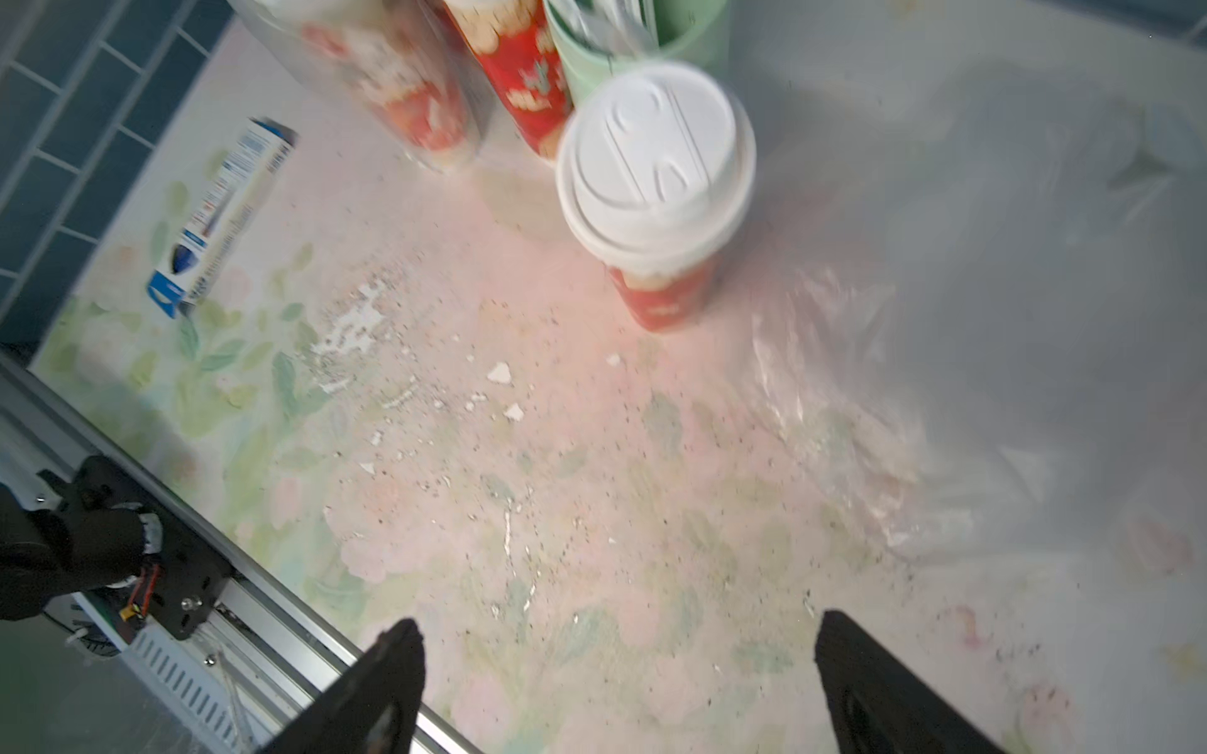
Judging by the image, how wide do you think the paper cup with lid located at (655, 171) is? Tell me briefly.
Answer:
About 3.4 in across.
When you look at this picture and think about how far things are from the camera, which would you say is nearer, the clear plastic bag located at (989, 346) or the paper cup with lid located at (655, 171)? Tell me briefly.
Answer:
Going with the paper cup with lid.
